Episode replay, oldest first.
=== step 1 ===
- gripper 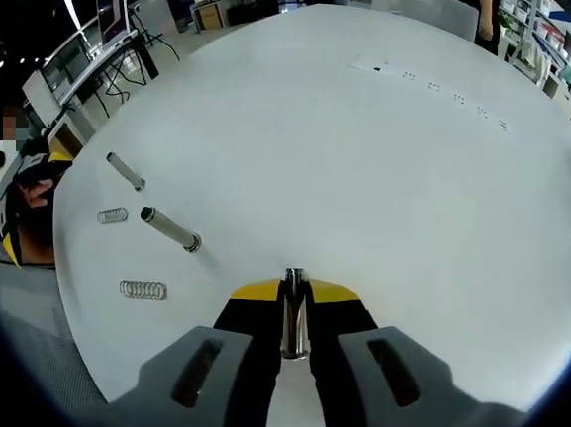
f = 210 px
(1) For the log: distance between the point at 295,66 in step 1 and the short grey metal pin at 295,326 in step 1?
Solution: Approximately 35.8 centimetres
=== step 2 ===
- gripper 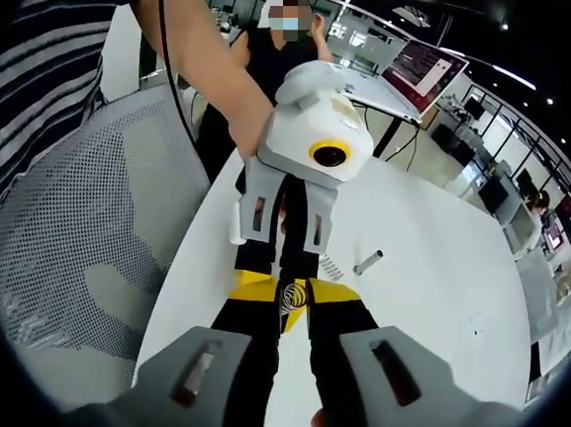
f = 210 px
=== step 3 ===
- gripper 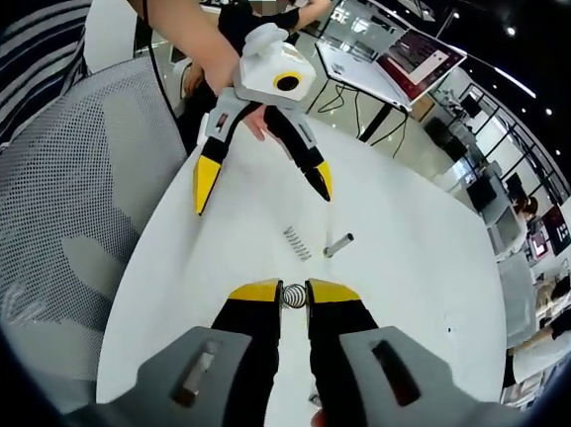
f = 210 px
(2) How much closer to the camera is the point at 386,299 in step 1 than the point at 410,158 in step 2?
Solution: 213.7 centimetres
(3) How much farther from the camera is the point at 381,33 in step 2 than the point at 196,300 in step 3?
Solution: 277.1 centimetres
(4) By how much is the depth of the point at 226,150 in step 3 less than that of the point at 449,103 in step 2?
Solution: 293.9 centimetres
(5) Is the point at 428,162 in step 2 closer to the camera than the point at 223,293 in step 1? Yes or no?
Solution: No
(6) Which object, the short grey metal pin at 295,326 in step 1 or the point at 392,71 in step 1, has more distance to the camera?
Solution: The point at 392,71 in step 1
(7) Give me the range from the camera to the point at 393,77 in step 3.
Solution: Approximately 50.8 centimetres
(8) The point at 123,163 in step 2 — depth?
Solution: Approximately 16.9 centimetres
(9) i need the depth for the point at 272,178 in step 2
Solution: Approximately 15.7 centimetres
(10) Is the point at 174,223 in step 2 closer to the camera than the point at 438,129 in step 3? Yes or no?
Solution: Yes
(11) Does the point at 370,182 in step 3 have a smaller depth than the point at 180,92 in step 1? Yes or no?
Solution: No
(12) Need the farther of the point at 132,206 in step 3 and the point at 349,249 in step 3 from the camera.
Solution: The point at 349,249 in step 3
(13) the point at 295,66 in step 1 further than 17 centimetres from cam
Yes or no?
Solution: Yes
